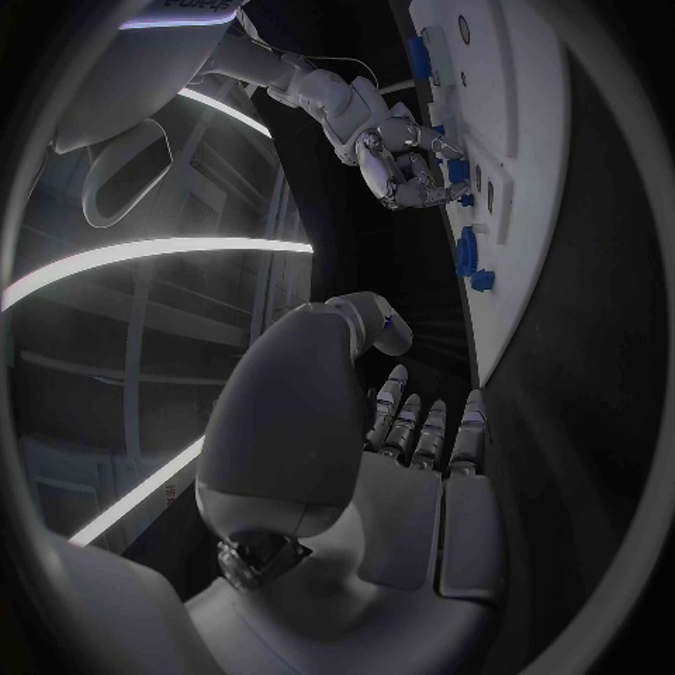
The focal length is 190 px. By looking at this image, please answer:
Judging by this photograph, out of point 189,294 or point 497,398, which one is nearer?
point 497,398

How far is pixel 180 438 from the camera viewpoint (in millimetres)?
1593

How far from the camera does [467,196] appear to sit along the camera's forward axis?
0.187 meters

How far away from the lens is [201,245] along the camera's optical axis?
136.0cm

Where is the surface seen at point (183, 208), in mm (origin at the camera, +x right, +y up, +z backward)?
(-1814, 1195, -1578)

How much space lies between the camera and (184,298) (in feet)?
5.522

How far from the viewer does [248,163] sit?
2273mm

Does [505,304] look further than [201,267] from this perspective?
No

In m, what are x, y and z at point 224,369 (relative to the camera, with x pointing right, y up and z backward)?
(-1.400, -0.294, -2.054)

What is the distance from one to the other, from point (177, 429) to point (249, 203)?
101.36 inches

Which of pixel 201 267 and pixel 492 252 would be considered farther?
pixel 201 267

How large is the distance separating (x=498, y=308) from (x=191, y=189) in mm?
2822

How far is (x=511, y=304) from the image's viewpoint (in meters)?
0.124

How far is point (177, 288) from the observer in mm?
1608

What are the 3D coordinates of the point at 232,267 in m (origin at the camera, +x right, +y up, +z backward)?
(-1.394, 0.727, -2.190)

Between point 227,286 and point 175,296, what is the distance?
2.190 ft

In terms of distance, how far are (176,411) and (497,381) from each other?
2496mm

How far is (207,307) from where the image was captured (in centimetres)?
192.0

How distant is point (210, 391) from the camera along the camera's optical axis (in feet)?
6.369

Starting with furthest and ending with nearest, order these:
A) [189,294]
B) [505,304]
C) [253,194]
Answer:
[253,194] → [189,294] → [505,304]

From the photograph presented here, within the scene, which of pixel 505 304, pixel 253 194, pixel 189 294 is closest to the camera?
pixel 505 304

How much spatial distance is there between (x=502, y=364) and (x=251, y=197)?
125.97 inches

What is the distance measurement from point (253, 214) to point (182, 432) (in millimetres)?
2517
